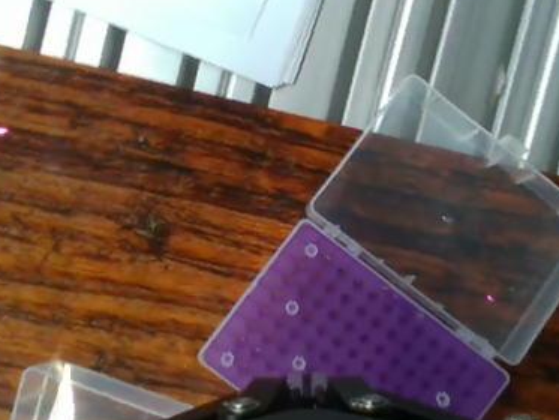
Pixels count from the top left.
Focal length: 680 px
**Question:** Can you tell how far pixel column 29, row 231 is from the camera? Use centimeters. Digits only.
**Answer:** 35.6

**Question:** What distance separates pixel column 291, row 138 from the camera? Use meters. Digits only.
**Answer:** 0.351

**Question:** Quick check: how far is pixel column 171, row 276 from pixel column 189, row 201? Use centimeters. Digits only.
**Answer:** 4.0

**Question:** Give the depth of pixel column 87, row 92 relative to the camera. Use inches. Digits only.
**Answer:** 13.9

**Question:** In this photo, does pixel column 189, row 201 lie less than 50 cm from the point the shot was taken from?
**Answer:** yep

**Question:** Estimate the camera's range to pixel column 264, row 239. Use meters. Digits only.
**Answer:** 0.354

